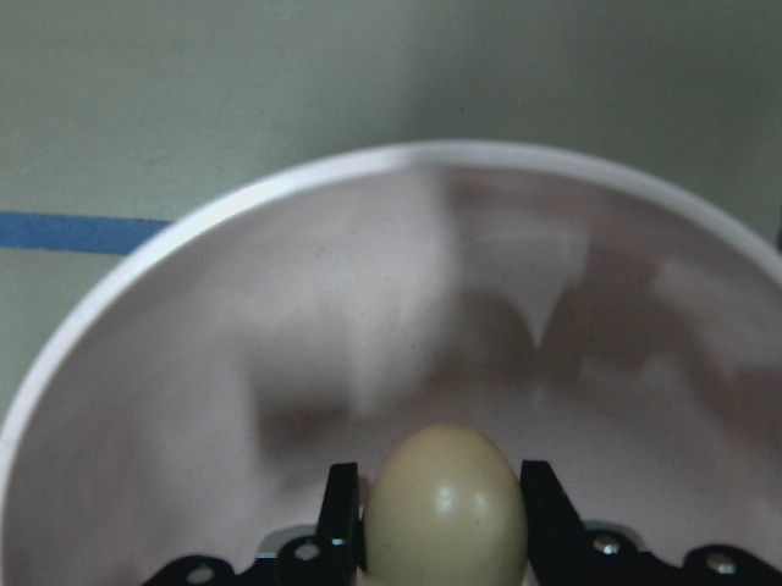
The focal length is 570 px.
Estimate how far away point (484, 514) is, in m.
0.13
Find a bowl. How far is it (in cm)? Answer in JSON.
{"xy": [552, 299], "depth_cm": 15.2}
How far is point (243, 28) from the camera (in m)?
0.14
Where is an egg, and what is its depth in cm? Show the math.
Location: (444, 512)
Endpoints: (365, 505), (523, 505)
Span in the image = 523 - 365 = 158 px
Physical span ≈ 3.9 cm
Distance from the camera = focal length × physical span / span in the image = 570 × 3.9 / 158 = 14.1 cm
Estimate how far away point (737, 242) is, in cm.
15.6
